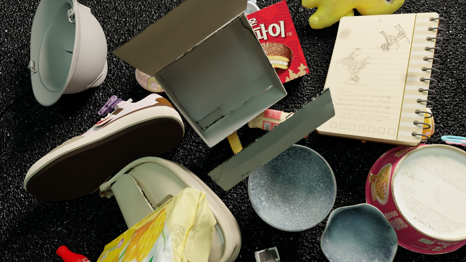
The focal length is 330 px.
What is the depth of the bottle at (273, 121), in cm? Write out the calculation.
Opposite edges: (248, 126), (293, 113)
Actual size across the line of sight ≈ 8.3 cm
Apparent size = √((293 - 248)² + (126 - 113)²) = 47 px
Distance from the camera = focal length × actual size / apparent size = 330 × 8.3 / 47 = 58.3 cm
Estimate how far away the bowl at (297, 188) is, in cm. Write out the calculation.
Opposite edges: (257, 214), (330, 166)
Actual size across the line of sight ≈ 14.3 cm
Apparent size = √((330 - 257)² + (214 - 166)²) = 87 px
Distance from the camera = focal length × actual size / apparent size = 330 × 14.3 / 87 = 54.2 cm
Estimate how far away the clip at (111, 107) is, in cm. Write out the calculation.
Opposite edges: (117, 96), (100, 115)
Actual size across the line of sight ≈ 5.0 cm
Apparent size = √((117 - 100)² + (115 - 96)²) = 25 px
Distance from the camera = focal length × actual size / apparent size = 330 × 5.0 / 25 = 66.0 cm
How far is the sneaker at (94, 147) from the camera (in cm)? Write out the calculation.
Opposite edges: (27, 191), (175, 109)
Actual size across the line of sight ≈ 30.8 cm
Apparent size = √((175 - 27)² + (191 - 109)²) = 169 px
Distance from the camera = focal length × actual size / apparent size = 330 × 30.8 / 169 = 60.1 cm
